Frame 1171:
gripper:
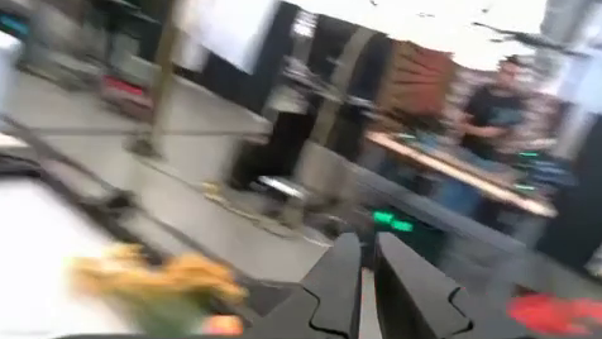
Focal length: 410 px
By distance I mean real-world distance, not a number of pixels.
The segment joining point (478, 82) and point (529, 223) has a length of 1.16 metres.
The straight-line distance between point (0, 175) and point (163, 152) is 2.74 metres.
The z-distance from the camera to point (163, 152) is 3.29 metres.
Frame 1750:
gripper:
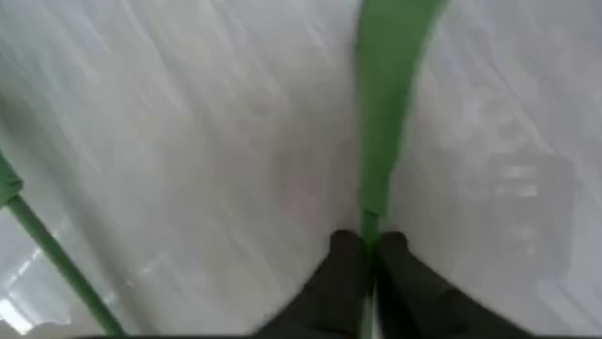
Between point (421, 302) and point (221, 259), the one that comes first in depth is point (421, 302).
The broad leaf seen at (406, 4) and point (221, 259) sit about 0.07 metres from each other.
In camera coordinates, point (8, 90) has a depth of 0.09 metres.
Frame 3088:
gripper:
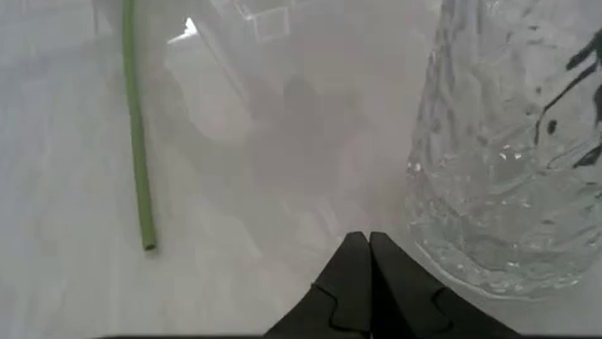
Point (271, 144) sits 0.16 metres from the camera.
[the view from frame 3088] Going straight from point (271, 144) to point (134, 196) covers 0.05 metres.
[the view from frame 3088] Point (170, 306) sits 0.12 metres from the camera.
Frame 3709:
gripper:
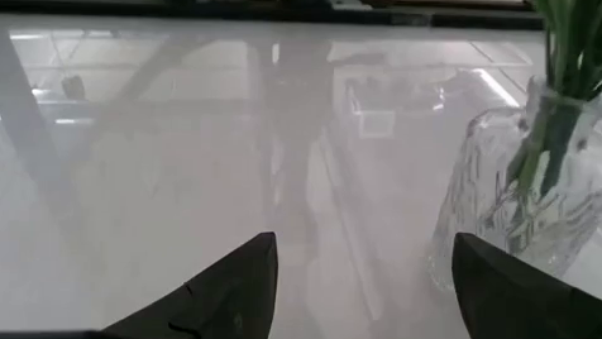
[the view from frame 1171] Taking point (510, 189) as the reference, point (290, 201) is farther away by 0.47 metres.
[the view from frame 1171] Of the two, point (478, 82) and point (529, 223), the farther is point (478, 82).
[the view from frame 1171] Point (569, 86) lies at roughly 3.10 metres from the camera.
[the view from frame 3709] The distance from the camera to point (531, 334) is 0.07 metres.
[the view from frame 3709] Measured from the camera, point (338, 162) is 0.29 metres away.
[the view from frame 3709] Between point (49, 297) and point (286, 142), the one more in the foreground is point (49, 297).
